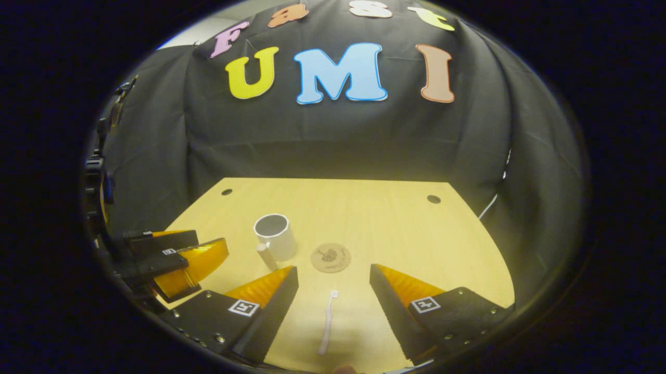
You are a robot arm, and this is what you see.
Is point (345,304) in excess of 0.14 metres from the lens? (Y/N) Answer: Y
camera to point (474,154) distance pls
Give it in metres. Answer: 0.539 metres
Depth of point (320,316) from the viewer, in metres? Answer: 0.228 metres
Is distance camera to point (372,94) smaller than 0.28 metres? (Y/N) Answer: N
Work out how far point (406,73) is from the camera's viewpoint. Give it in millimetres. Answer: 445 millimetres
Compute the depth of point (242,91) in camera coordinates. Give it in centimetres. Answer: 53.8 centimetres
